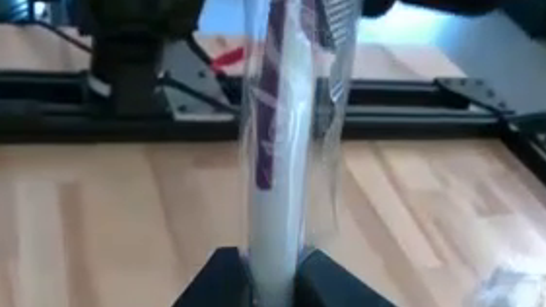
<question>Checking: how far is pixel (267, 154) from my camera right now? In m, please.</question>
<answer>Estimated at 0.100 m.</answer>
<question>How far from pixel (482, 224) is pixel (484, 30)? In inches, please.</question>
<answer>Best guess: 107.7 in.</answer>
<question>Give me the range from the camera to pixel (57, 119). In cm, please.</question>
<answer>I'd say 45.3 cm.</answer>
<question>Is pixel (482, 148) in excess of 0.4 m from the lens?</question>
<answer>yes</answer>
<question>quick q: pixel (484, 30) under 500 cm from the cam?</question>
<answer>yes</answer>
